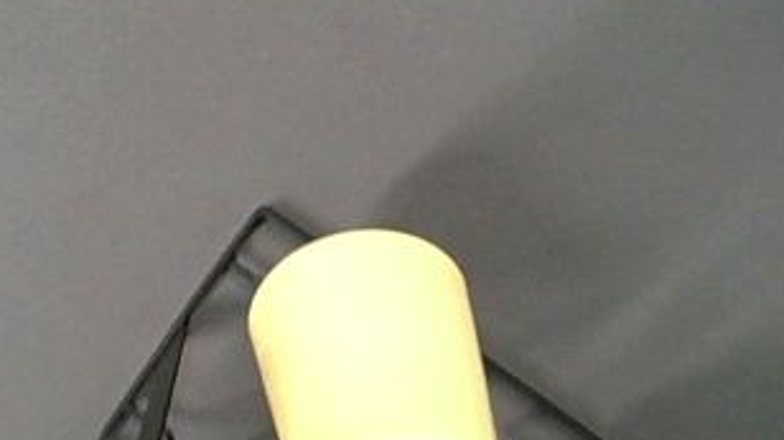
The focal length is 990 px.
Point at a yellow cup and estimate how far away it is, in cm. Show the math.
Pixel: (380, 400)
Edge pixels: (275, 427), (485, 375)
Size in the image = √((485 - 275)² + (427 - 375)²) = 216 px
True size ≈ 6.5 cm
Depth = focal length × true size / size in the image = 990 × 6.5 / 216 = 29.8 cm
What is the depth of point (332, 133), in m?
0.41
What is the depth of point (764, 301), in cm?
42.5
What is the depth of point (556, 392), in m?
0.43
